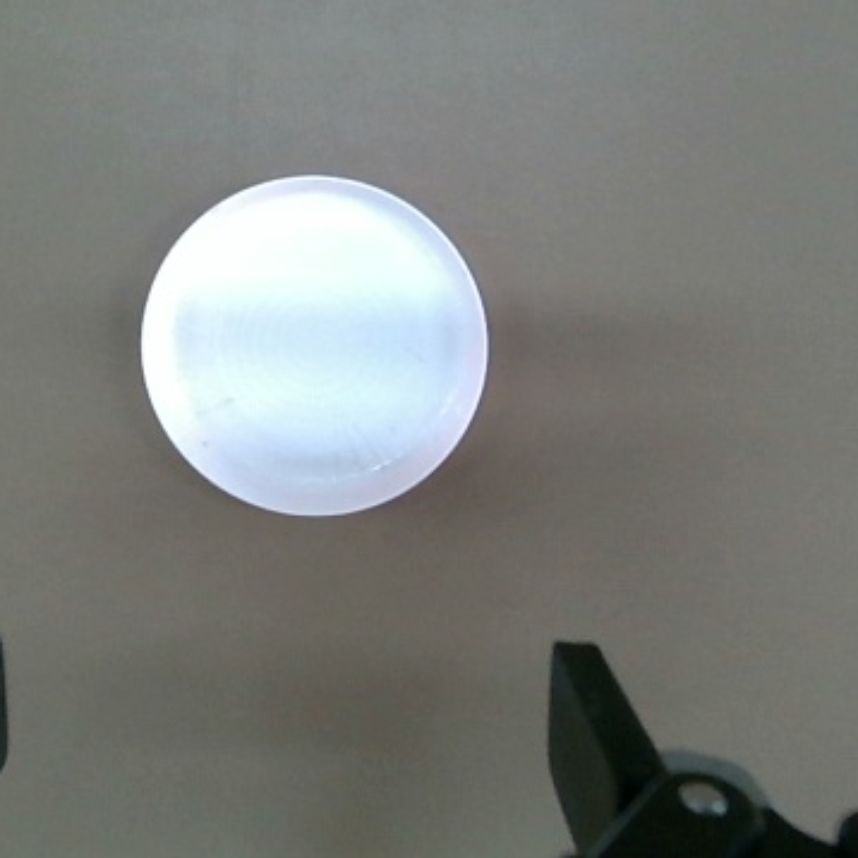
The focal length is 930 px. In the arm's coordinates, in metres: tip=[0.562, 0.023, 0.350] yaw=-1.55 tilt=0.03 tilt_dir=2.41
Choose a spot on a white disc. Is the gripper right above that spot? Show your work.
White disc: at (312, 329)
Spot straight below the gripper: (337, 347)
Offset right in the image ~ -0.013 m
Offset up in the image ~ 0.010 m
Image right, in the arm's axes = (cos(yaw), sin(yaw)) = (cos(-1.55), sin(-1.55)) = (0.021, -1.000)
Image up, in the arm's axes = (-sin(yaw), cos(yaw)) = (1.000, 0.021)
Move = offset right * image right + offset up * image up = -0.013 * (0.021, -1.000) + 0.010 * (1.000, 0.021) = (0.010, 0.013) m
New position = tip + move = (0.562, 0.023) + (0.010, 0.013) = (0.572, 0.036) m
Length of the move = sqrt(0.010**2 + 0.013**2) = 0.016 m
Lined up (within 0.02 m)? 0.016 < 0.02, so yes
